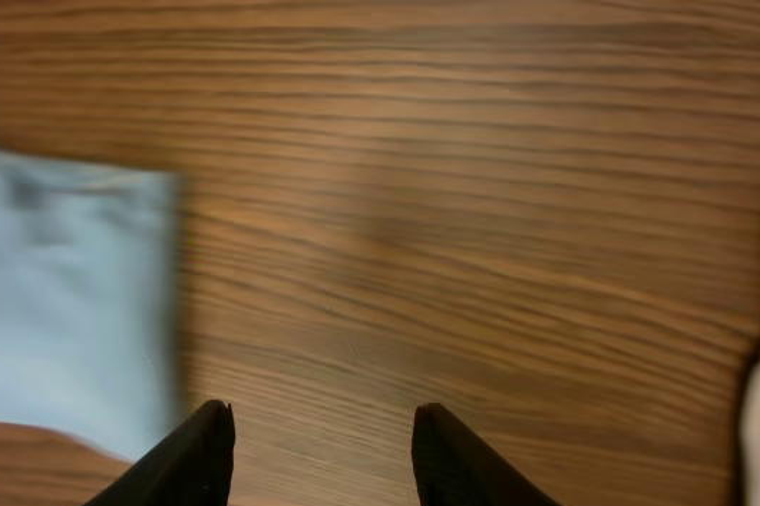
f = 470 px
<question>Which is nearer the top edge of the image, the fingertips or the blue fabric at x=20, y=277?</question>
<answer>the blue fabric at x=20, y=277</answer>
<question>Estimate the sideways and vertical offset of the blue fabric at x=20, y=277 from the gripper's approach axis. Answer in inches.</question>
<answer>7 in to the left; 2 in down</answer>
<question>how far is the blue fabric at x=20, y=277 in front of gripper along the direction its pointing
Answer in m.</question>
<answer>0.17 m</answer>
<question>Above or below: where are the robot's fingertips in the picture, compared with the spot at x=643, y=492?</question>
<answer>above</answer>
